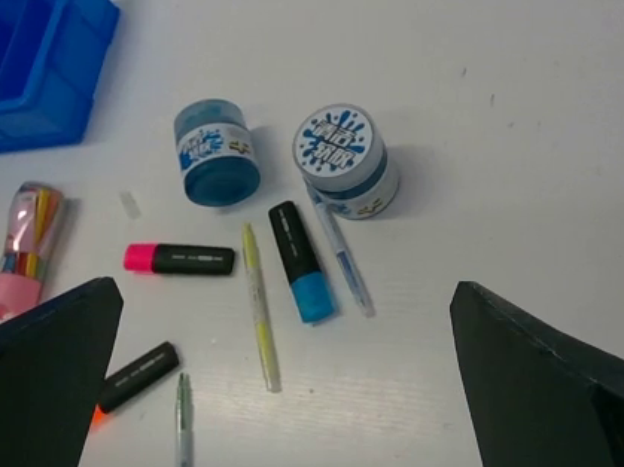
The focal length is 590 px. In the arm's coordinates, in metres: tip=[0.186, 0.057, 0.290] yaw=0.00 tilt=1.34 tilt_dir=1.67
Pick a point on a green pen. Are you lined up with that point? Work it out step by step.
Green pen: at (183, 397)
Spot straight below the gripper: (464, 419)
Error right in the image ~ -0.215 m
Error up in the image ~ 0.024 m
Image right, in the arm's axes = (cos(yaw), sin(yaw)) = (cos(0.00), sin(0.00)) = (1.000, 0.000)
Image up, in the arm's axes = (-sin(yaw), cos(yaw)) = (0.000, 1.000)
Move = error right * image right + error up * image up = -0.215 * (1.000, 0.000) + 0.024 * (0.000, 1.000) = (-0.215, 0.024) m
New position = tip + move = (0.186, 0.057) + (-0.215, 0.024) = (-0.029, 0.081) m
Length of the move = sqrt((-0.215)**2 + 0.024**2) = 0.216 m
Lined up (within 0.02 m)? 0.216 >= 0.02, so no
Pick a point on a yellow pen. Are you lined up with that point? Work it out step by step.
Yellow pen: at (250, 252)
Spot straight below the gripper: (464, 419)
Error right in the image ~ -0.158 m
Error up in the image ~ 0.139 m
Image right, in the arm's axes = (cos(yaw), sin(yaw)) = (cos(0.00), sin(0.00)) = (1.000, 0.000)
Image up, in the arm's axes = (-sin(yaw), cos(yaw)) = (0.000, 1.000)
Move = error right * image right + error up * image up = -0.158 * (1.000, 0.000) + 0.139 * (0.000, 1.000) = (-0.158, 0.139) m
New position = tip + move = (0.186, 0.057) + (-0.158, 0.139) = (0.028, 0.196) m
Length of the move = sqrt((-0.158)**2 + 0.139**2) = 0.210 m
Lined up (within 0.02 m)? 0.210 >= 0.02, so no
